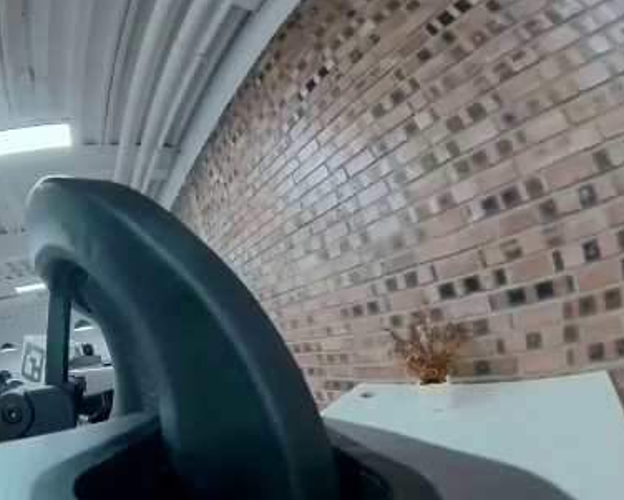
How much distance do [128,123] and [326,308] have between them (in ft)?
5.52

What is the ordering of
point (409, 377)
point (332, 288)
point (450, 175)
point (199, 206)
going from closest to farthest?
point (450, 175), point (409, 377), point (332, 288), point (199, 206)

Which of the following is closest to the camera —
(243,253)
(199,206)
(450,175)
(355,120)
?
(450,175)

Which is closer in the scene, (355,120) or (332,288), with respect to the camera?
(355,120)

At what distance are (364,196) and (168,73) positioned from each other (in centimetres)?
127.0

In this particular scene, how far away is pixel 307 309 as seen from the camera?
44.06 inches

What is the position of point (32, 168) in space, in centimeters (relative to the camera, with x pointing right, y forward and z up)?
(-228.7, 128.5, 84.7)

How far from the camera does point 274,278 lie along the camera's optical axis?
49.53 inches

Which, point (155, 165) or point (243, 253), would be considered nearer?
point (243, 253)

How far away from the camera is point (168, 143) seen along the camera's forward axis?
1.88 m

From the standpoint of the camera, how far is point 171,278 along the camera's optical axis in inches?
2.49

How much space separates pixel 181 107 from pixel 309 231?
1.48 meters

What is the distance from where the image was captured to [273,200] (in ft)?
4.01

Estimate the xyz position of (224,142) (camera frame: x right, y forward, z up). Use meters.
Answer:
(-0.508, 1.470, 0.692)

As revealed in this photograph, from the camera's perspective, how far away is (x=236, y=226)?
4.763ft

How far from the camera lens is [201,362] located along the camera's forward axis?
0.201 ft

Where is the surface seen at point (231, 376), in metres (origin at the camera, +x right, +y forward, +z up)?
(-0.021, 0.061, -0.035)

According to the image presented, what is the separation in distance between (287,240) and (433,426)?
90.4 centimetres

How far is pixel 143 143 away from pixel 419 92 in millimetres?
1736

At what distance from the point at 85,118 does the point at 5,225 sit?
79.51 inches

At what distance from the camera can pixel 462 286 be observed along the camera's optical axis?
28.32 inches

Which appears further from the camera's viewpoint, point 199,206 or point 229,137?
point 199,206

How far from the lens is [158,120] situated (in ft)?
4.64
